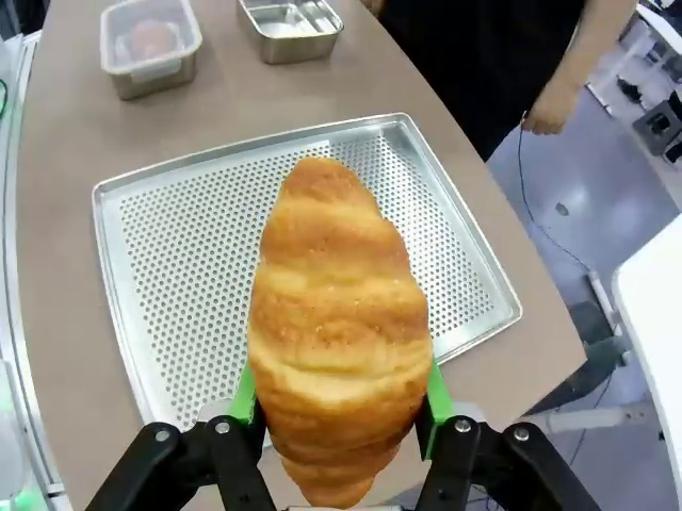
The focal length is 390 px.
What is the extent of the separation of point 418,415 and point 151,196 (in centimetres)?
36.6

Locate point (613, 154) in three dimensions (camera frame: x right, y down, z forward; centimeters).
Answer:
(191.8, -76.9, 218.0)

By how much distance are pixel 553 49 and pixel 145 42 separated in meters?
0.645

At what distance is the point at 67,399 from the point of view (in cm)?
28.0

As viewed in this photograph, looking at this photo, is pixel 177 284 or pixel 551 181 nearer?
pixel 177 284

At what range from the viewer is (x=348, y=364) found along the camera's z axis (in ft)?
0.337

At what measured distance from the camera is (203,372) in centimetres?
32.2

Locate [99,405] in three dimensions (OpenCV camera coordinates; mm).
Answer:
(-221, 129, 287)

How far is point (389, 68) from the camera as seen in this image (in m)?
0.541

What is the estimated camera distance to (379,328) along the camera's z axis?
0.352 ft

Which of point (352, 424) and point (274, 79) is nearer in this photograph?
point (352, 424)

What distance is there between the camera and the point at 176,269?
0.353m

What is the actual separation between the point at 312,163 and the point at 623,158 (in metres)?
3.041

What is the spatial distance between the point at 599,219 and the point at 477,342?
6.606 ft

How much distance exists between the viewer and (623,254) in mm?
1811

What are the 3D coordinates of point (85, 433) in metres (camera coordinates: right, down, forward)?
(-0.234, 0.155, 0.272)

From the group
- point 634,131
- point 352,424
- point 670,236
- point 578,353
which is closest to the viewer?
point 352,424

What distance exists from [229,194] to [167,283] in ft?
0.383

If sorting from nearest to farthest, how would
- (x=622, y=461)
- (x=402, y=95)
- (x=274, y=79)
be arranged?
(x=274, y=79) < (x=402, y=95) < (x=622, y=461)

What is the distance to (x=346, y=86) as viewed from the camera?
0.503 meters

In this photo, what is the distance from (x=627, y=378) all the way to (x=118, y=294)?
79.18 inches

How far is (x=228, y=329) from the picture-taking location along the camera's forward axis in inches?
13.49

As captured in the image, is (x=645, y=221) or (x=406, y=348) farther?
(x=645, y=221)
